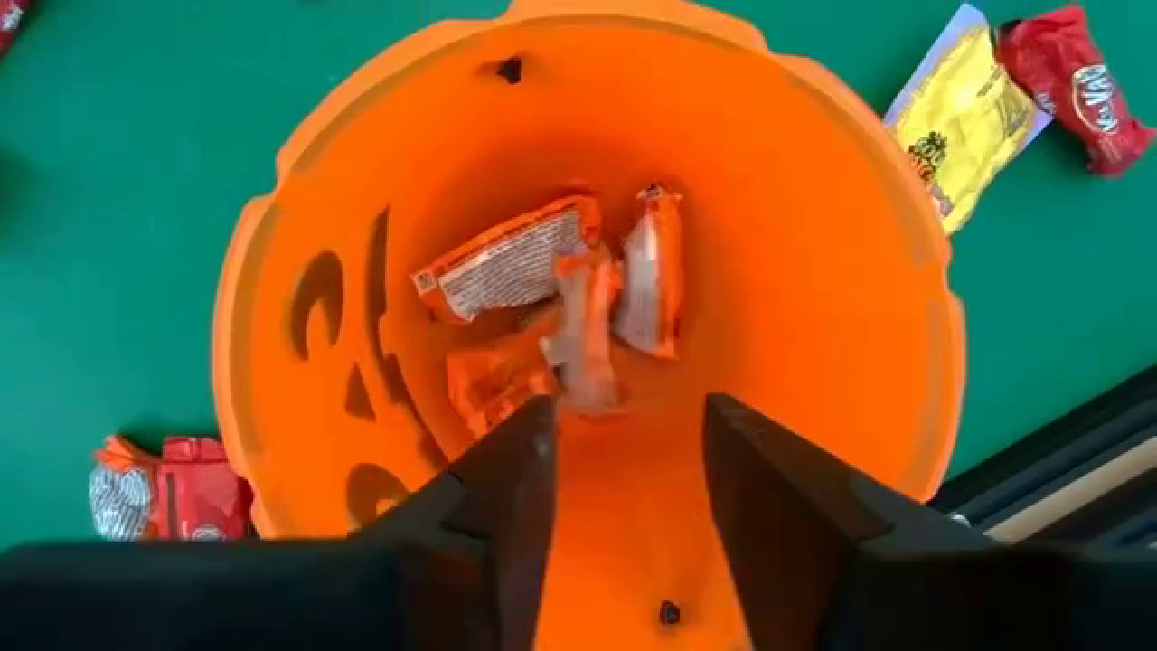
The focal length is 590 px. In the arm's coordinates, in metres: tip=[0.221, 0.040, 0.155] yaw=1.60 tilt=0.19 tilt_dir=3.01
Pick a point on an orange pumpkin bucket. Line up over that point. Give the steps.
Orange pumpkin bucket: at (870, 216)
Going straight down, the gripper lands at: (593, 319)
Gap right in the image ≈ 0.066 m
Gap up in the image ≈ 0.038 m
Image right, in the arm's axes = (cos(yaw), sin(yaw)) = (cos(1.60), sin(1.60)) = (-0.029, 1.000)
Image up, in the arm's axes = (-sin(yaw), cos(yaw)) = (-1.000, -0.029)
Move = gap right × image right + gap up × image up = 0.066 × (-0.029, 1.000) + 0.038 × (-1.000, -0.029) = (-0.040, 0.065) m
New position = tip + move = (0.221, 0.040) + (-0.040, 0.065) = (0.181, 0.105) m
Distance to move = √((-0.040)² + 0.065²) = 0.076 m
Lined up already (within 0.02 m)? 0.076 ≥ 0.02, so no
